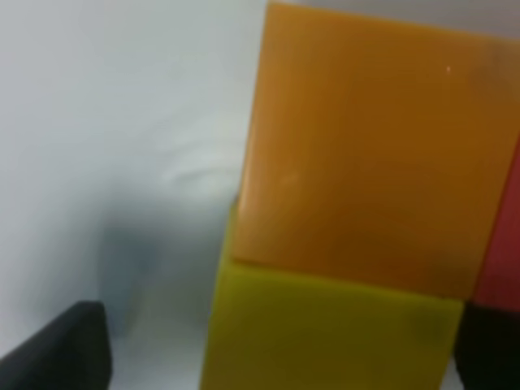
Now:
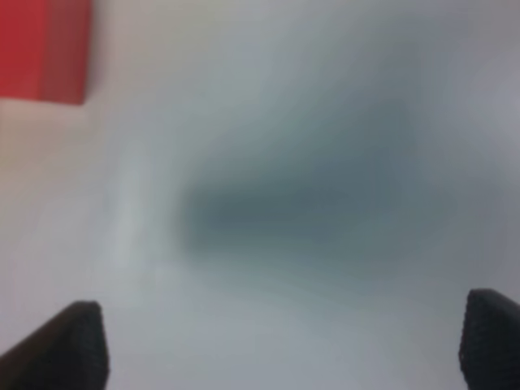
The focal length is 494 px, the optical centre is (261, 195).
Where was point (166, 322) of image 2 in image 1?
out of view
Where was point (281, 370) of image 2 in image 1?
out of view
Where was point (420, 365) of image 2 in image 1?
out of view
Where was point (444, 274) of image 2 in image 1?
out of view
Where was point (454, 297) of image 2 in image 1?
out of view
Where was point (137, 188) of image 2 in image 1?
out of view
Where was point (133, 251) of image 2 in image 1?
out of view
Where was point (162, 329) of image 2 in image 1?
out of view
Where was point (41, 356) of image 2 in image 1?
on the gripper
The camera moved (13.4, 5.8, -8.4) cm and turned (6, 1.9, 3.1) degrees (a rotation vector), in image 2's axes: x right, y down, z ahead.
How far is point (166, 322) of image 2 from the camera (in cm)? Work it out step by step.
In image 1: out of view, so can't triangulate
Depth ≈ 20.6 cm
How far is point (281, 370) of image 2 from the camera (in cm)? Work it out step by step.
In image 1: out of view, so can't triangulate
Depth ≈ 20.8 cm
